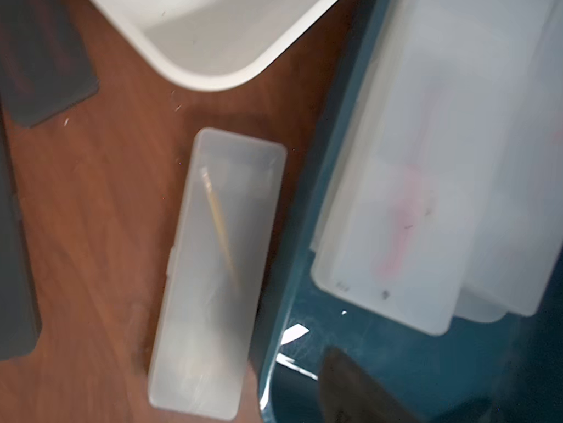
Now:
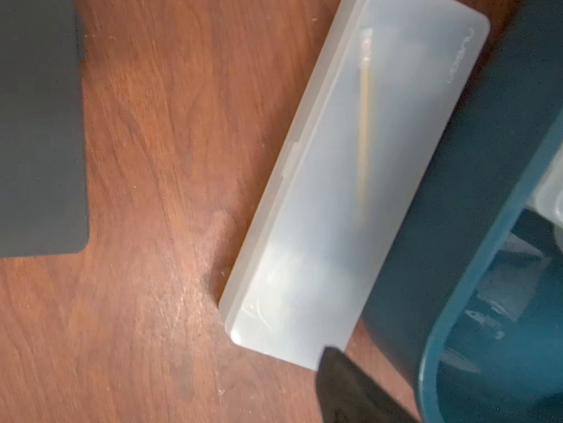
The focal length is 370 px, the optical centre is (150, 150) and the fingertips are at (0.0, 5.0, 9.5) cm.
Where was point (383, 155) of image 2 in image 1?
[238, 244]
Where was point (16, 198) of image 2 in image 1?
out of view
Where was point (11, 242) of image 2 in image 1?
out of view
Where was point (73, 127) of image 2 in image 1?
[18, 268]
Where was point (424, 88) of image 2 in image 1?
[254, 195]
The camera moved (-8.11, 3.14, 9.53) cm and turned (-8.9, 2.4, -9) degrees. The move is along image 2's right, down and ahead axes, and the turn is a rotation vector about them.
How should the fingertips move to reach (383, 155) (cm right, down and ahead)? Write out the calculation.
Match in image 1: (238, 244)
Lens distortion: small
With the camera's turn undone = (238, 244) rotated by (8.9, -2.4, 9) degrees = (209, 195)
Parallax in x = 209 - 383 = -174 px
Pixels from centre = 209 - 150 = 59 px
Depth = (focal length * move right - pixels from centre * move ahead) / parallax = (370 * (-8.11) - 59 * 9.53) / (-174) = (-3000.7 - 562.27) / (-174) = -3562.97 / (-174) = 20.5 cm
Right of the camera = (x - centre x) * depth / focal length = (383 - 150) * 20.5 / 370 = 12.9 cm
Down from the camera = (y - centre y) * depth / focal length = (155 - 150) * 20.5 / 370 = 0.3 cm
Offset = (right, down, depth) - fingertips = (12.9, 0.3, 20.5) - (0.0, 5.0, 9.5) = (12.9, -4.7, 11.0) cm
Would the fingertips close on that exact spot? no
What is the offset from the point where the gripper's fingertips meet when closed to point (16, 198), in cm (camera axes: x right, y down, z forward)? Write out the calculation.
Match in image 1: out of view, so can't triangulate
Depth by eye ≈ 18.1 cm
Right of the camera ≈ -6.6 cm
Down from the camera ≈ 2.2 cm
Offset = (right, down, depth) - fingertips = (-6.6, 2.2, 18.1) - (0.0, 5.0, 9.5) = (-6.6, -2.8, 8.6) cm
Would the fingertips close on that exact spot? no
